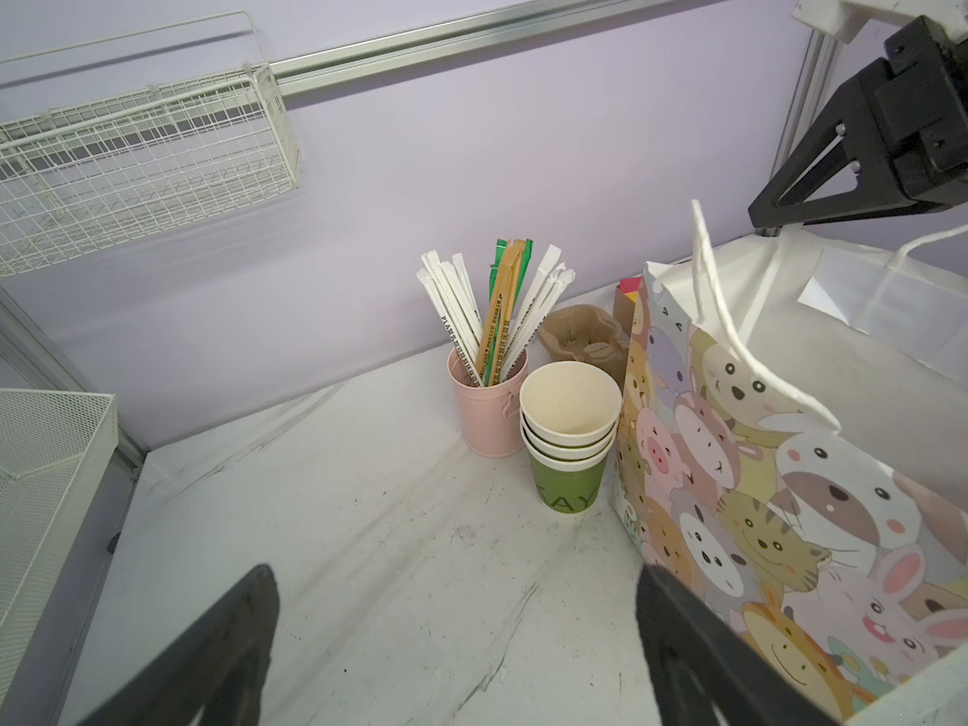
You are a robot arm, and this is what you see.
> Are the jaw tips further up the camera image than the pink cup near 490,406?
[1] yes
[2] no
2
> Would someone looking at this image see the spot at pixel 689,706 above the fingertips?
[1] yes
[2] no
2
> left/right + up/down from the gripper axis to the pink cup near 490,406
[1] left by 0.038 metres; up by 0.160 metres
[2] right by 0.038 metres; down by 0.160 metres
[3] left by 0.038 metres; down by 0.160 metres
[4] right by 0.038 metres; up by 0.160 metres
2
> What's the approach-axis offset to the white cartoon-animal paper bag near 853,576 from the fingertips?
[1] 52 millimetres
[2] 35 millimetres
1
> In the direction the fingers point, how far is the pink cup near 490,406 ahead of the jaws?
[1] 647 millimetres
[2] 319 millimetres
2
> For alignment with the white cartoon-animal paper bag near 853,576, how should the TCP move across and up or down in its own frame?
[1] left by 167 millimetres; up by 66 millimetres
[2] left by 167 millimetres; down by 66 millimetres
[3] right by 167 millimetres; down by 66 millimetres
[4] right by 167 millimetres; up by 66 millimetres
3
